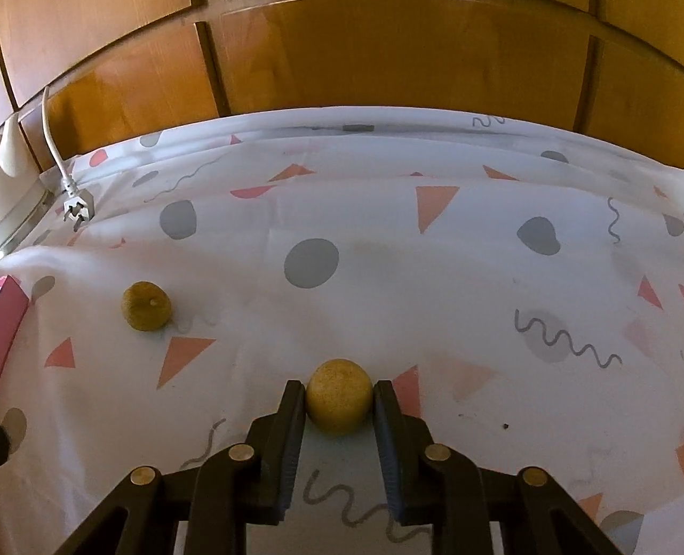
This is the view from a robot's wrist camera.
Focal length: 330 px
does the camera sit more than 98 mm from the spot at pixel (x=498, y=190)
Yes
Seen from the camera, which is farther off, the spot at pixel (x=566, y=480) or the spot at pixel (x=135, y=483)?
The spot at pixel (x=566, y=480)
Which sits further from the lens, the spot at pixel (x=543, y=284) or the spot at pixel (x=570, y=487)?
The spot at pixel (x=543, y=284)
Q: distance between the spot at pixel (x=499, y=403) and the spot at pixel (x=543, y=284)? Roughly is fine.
76 mm
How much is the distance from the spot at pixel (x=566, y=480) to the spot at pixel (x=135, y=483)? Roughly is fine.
147 mm
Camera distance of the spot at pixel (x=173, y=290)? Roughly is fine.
170 mm
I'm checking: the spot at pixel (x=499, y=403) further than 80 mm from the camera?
Yes
